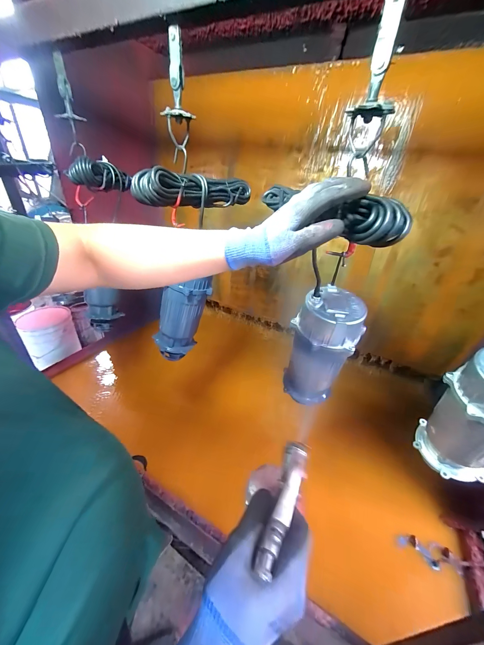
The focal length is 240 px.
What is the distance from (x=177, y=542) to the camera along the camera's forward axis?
3.685ft

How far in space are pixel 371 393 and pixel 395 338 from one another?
31.5 centimetres

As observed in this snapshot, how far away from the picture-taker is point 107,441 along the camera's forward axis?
0.345 m

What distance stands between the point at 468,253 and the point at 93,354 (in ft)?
6.505

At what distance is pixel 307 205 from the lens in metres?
0.324

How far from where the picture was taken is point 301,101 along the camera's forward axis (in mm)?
1018

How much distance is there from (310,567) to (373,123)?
1615 mm

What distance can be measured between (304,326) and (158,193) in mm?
415

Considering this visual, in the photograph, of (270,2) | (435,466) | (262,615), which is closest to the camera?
(262,615)

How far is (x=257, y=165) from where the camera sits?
4.047 feet

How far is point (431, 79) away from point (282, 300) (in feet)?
3.457

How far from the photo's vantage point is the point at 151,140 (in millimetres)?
1463

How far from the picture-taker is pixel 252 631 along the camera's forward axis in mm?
202

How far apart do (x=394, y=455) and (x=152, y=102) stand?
2.116 metres

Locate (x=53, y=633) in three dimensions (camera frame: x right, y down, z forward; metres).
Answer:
(-0.161, 0.266, 0.209)

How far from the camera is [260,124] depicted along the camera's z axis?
1137mm

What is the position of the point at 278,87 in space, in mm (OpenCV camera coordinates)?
(150, -973, 1009)

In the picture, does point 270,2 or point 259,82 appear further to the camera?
point 259,82

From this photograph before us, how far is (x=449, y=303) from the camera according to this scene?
1.070 metres

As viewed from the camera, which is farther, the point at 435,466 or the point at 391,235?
the point at 435,466

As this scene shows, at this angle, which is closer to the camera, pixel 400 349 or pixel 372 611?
pixel 372 611

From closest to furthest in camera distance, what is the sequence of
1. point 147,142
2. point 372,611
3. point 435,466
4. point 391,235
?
point 391,235 → point 435,466 → point 372,611 → point 147,142

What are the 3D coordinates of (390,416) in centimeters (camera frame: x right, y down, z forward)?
(70.0, 44.1, 114.8)
